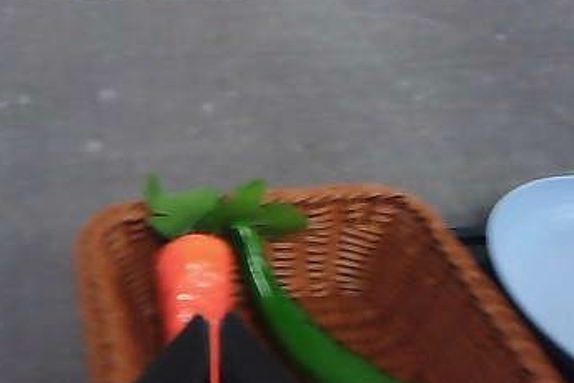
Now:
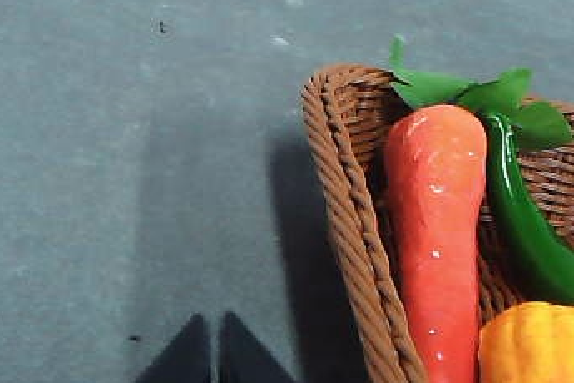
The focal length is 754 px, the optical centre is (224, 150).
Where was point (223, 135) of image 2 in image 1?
[41, 269]
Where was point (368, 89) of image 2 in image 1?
[136, 222]
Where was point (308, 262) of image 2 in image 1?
hidden
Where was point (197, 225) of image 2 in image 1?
[17, 372]
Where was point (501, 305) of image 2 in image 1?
out of view
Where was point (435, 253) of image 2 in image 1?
hidden
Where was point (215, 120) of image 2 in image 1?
[34, 254]
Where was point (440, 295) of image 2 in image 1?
out of view
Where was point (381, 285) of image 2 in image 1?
out of view
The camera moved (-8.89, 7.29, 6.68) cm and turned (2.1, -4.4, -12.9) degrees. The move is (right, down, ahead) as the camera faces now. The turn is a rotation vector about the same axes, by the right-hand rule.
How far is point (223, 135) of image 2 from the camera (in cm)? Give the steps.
In image 1: (41, 269)
Lens distortion: small
Without the rotation = (41, 269) rotated by (-2.1, 4.4, 12.9) degrees = (75, 258)
Parallax in x = 75 - 223 = -148 px
Pixels from centre = 75 - 224 = -149 px
Depth = (focal length × move right - pixels from centre × move ahead) / parallax = (754 × (-8.89) - (-149) × 6.68) / (-148) = (-6703.06 - (-995.32)) / (-148) = -5707.74 / (-148) = 38.6 cm
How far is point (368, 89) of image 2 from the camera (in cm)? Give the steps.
In image 1: (136, 222)
Lens distortion: small
Without the rotation = (136, 222) rotated by (-2.1, 4.4, 12.9) degrees = (177, 234)
Parallax in x = 177 - 368 = -191 px
Pixels from centre = 177 - 224 = -47 px
Depth = (focal length × move right - pixels from centre × move ahead) / parallax = (754 × (-8.89) - (-47) × 6.68) / (-191) = (-6703.06 - (-313.96)) / (-191) = -6389.1 / (-191) = 33.5 cm
